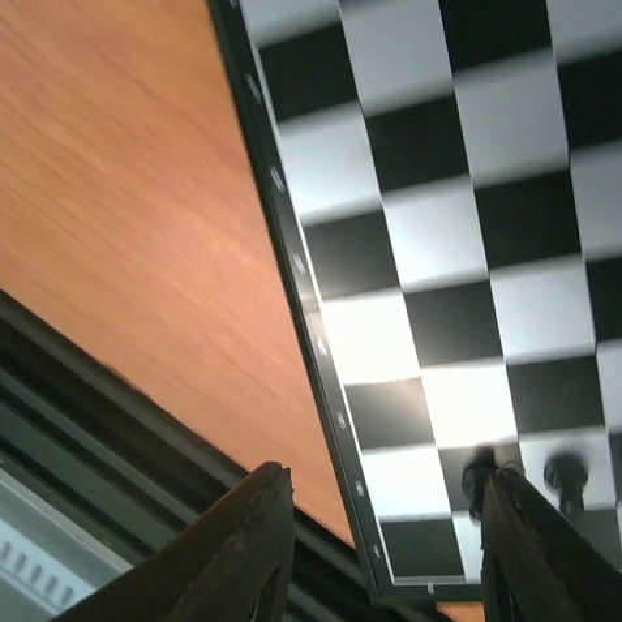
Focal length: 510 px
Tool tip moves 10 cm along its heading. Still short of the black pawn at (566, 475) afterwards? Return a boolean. false
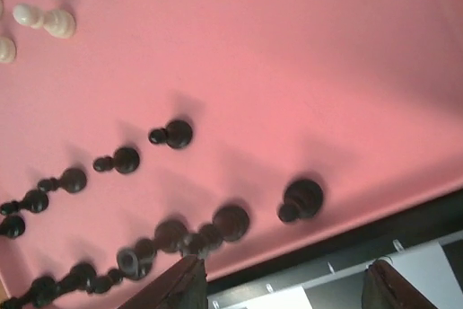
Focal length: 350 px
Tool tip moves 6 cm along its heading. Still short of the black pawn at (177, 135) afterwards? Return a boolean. true
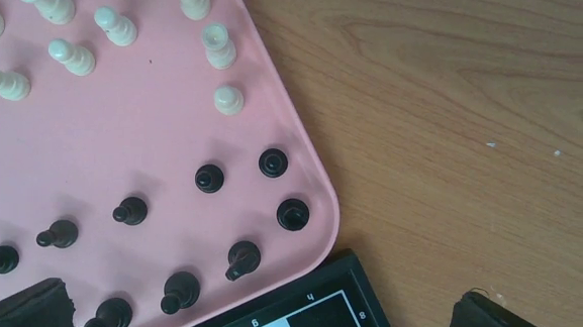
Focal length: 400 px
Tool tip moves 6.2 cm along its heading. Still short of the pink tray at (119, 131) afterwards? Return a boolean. true
